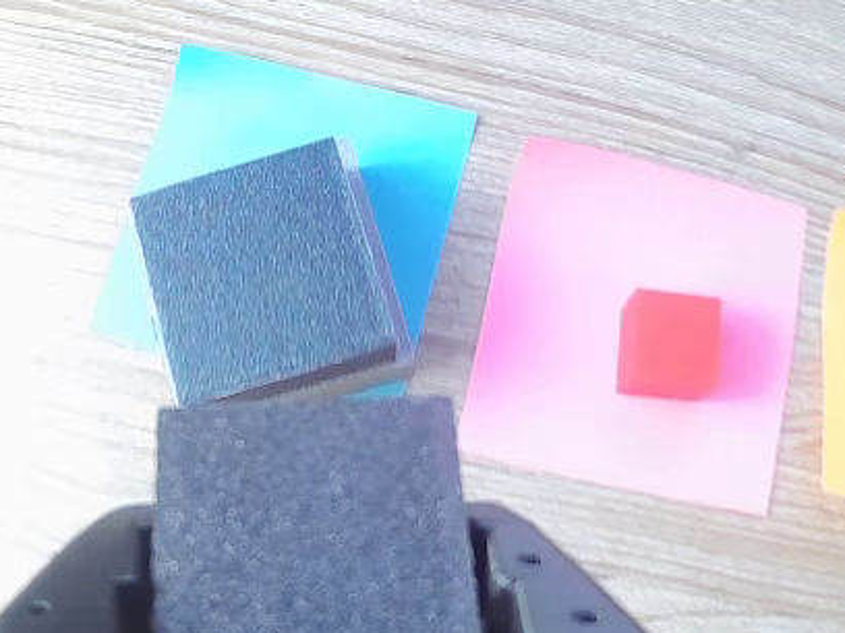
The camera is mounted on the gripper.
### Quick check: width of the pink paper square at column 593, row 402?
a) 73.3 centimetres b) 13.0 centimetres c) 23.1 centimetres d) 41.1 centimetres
b)

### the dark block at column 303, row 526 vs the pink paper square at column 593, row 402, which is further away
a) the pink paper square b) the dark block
a)

